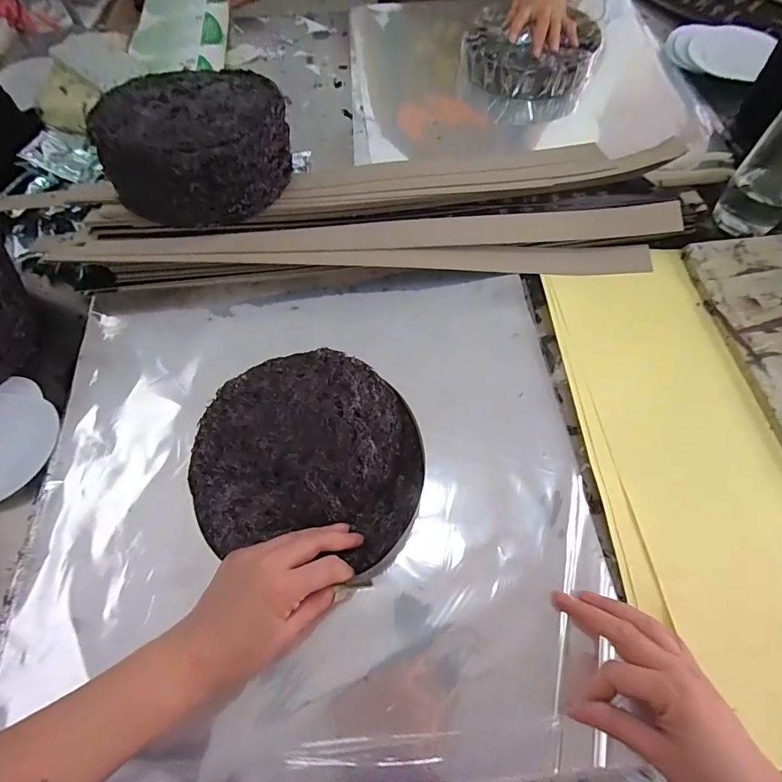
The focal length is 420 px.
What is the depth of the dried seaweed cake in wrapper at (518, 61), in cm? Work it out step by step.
Opposite edges: (461, 45), (601, 45)
Actual span ≈ 21.9 cm
Span in the image = 601 - 461 = 140 px
Depth = focal length · actual span / span in the image = 420 · 21.9 / 140 = 65.7 cm
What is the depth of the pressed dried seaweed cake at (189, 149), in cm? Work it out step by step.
Opposite edges: (88, 137), (290, 137)
Actual span ≈ 24.0 cm
Span in the image = 290 - 88 = 202 px
Depth = focal length · actual span / span in the image = 420 · 24.0 / 202 = 49.9 cm
